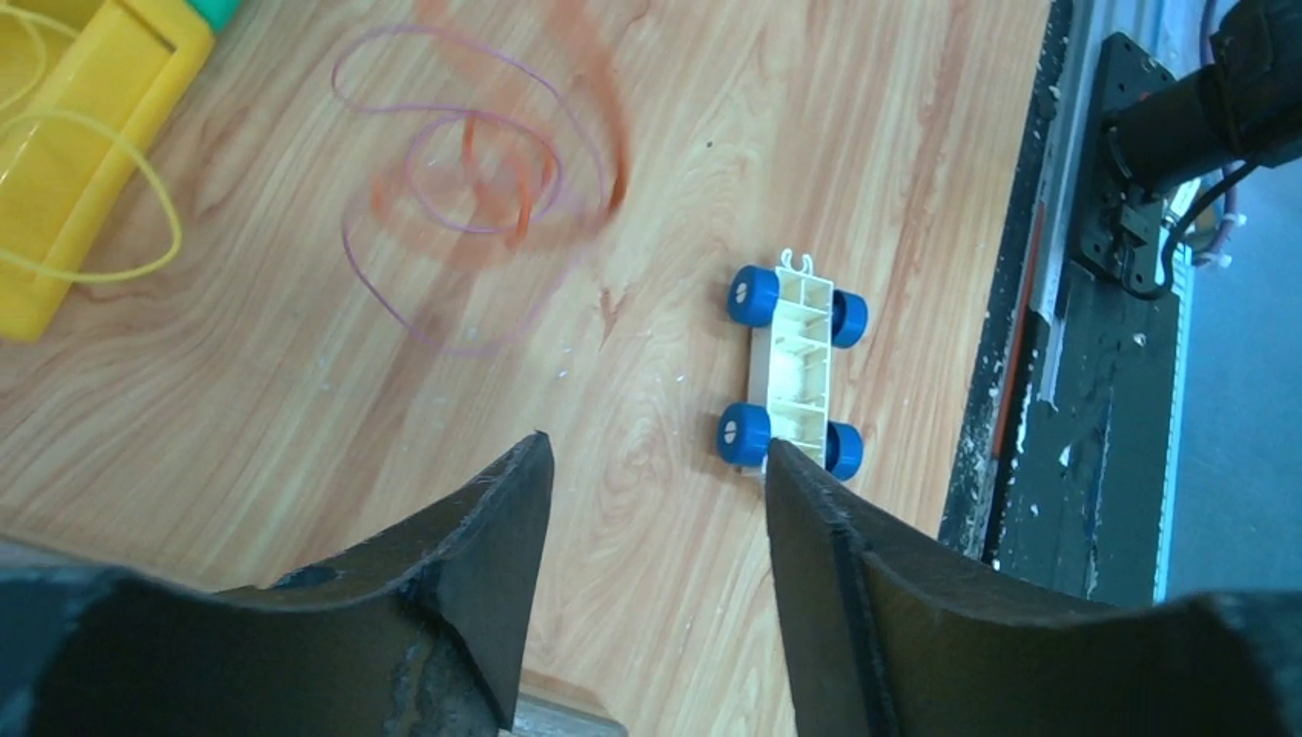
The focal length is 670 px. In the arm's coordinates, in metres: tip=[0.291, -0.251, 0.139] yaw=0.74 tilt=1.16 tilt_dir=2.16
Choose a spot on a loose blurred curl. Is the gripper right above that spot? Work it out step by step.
Loose blurred curl: at (461, 200)
Where the gripper would land: (550, 491)
Error right in the image ≈ -0.045 m
Error up in the image ≈ 0.120 m
Image right, in the arm's axes = (cos(yaw), sin(yaw)) = (cos(0.74), sin(0.74)) = (0.738, 0.674)
Image up, in the arm's axes = (-sin(yaw), cos(yaw)) = (-0.674, 0.738)
Move = error right * image right + error up * image up = -0.045 * (0.738, 0.674) + 0.120 * (-0.674, 0.738) = (-0.114, 0.058) m
New position = tip + move = (0.291, -0.251) + (-0.114, 0.058) = (0.177, -0.193) m
Length of the move = sqrt((-0.114)^2 + 0.058^2) = 0.128 m
Lined up (within 0.02 m)? 0.128 >= 0.02, so no
